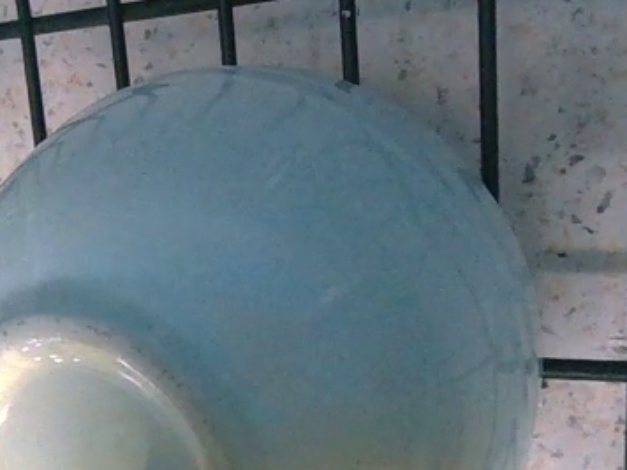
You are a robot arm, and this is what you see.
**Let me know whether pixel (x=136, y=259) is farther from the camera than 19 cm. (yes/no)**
no

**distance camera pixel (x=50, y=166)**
roughly 10.2 cm

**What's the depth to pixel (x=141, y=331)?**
roughly 8.4 cm

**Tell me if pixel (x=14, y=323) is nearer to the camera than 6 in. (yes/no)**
yes

